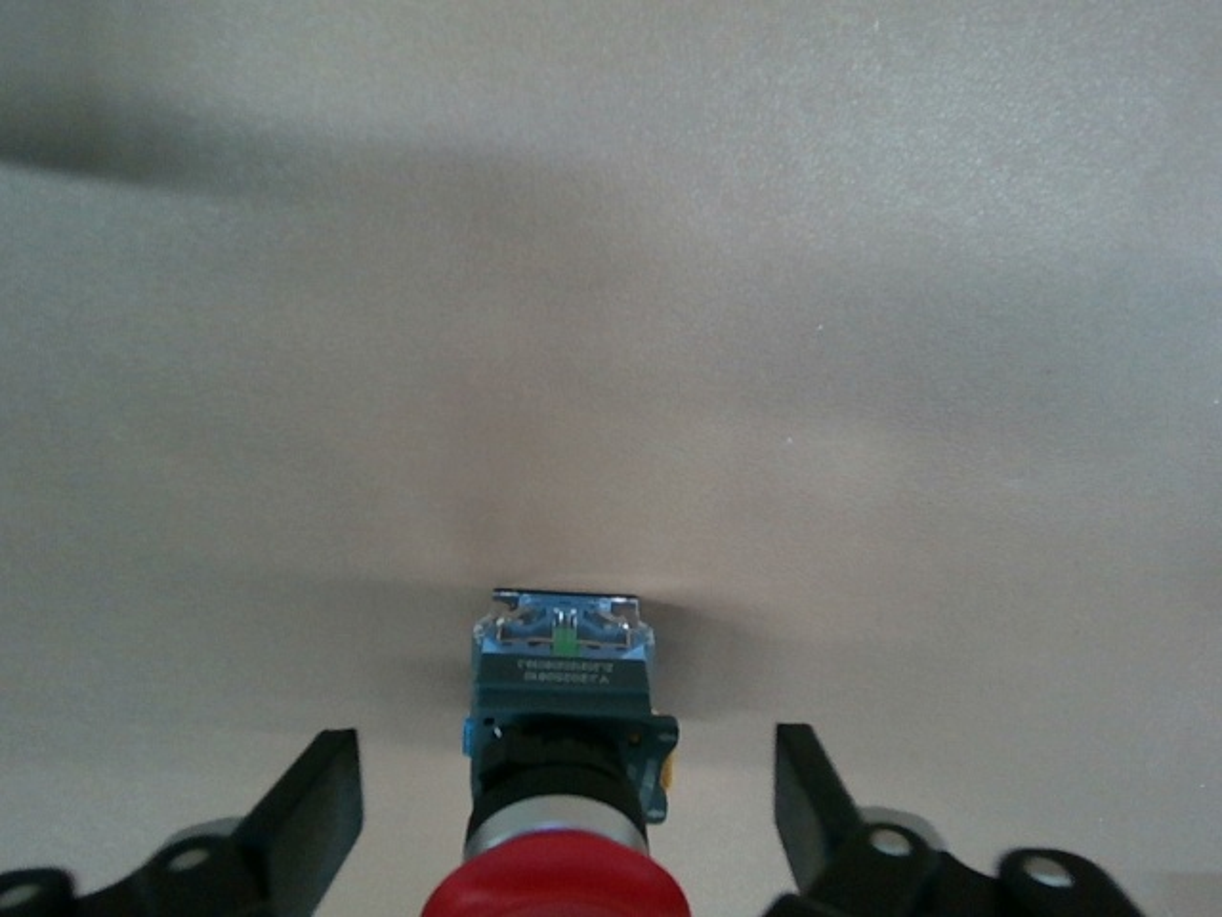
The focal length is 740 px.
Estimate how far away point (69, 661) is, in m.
0.169
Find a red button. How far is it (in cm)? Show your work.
Position in the image: (545, 874)
Opposite edges: (451, 874), (669, 874)
Size in pixels = 669 − 451 = 218 px
Physical size ≈ 3.5 cm
Depth = focal length × physical size / size in pixels = 740 × 3.5 / 218 = 11.9 cm
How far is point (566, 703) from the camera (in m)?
0.147
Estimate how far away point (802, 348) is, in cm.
15.1
